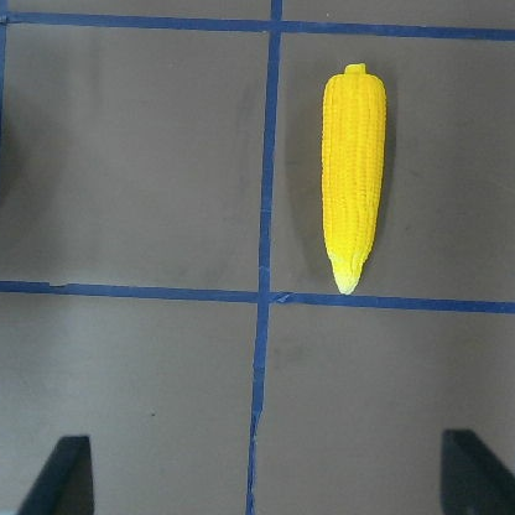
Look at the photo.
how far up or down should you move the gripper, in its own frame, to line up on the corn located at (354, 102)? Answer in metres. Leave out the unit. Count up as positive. 0.136
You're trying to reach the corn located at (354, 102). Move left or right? right
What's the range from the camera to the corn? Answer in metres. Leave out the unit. 0.462
